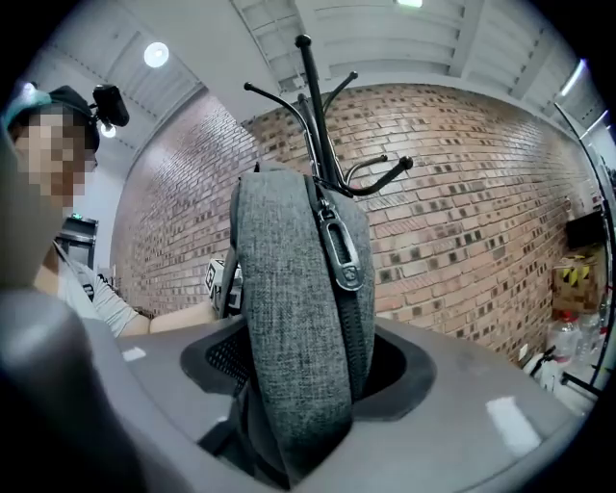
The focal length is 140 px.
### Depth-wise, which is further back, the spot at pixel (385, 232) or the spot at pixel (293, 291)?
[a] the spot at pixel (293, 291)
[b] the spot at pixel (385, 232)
[b]

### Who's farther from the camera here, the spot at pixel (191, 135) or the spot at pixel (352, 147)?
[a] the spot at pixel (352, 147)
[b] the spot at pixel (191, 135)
[b]

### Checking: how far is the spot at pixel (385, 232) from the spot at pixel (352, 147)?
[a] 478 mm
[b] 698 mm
[a]

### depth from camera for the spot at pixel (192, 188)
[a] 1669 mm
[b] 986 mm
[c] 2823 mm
[b]

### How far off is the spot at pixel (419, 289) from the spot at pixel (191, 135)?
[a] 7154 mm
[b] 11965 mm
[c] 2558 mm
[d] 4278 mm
[c]

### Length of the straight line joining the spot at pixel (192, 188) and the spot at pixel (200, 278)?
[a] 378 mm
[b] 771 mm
[b]

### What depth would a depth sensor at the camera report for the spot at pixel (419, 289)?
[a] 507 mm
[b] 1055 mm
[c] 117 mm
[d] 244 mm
[a]

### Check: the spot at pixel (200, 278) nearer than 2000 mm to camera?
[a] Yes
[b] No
[a]

